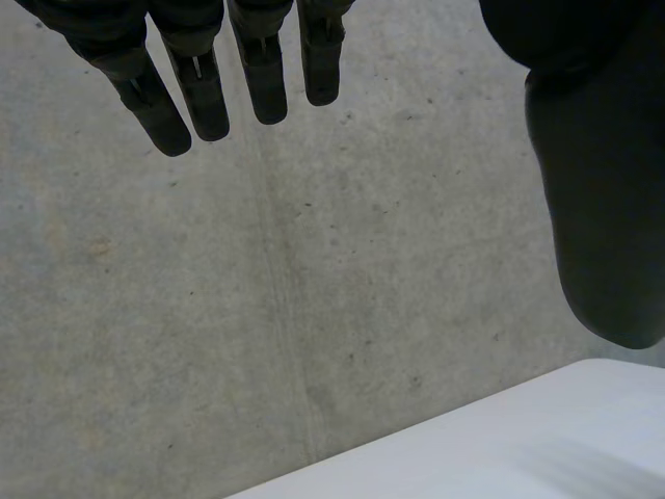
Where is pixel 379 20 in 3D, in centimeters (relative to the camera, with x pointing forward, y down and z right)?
(77.5, -44.5, 8.9)

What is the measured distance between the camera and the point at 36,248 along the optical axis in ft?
1.85

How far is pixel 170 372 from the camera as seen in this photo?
0.61 meters

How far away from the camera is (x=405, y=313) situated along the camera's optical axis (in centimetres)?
74.9

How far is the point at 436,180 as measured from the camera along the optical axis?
793 mm

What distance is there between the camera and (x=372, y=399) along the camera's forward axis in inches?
28.10

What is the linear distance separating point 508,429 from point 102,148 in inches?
30.26

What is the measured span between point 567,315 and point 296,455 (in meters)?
0.64

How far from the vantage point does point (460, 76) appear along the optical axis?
0.83 meters

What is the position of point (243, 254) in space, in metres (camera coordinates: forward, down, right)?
(0.659, 0.002, -0.145)

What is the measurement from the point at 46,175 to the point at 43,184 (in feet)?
0.05

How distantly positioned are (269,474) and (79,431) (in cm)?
28.5

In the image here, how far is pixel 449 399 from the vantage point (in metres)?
0.76

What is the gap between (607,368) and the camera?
81.0cm

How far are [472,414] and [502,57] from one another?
734mm

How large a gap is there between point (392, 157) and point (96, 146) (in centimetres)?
48.9

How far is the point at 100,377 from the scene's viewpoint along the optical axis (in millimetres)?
578

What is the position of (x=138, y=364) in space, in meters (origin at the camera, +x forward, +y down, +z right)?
(0.595, 0.164, -0.286)
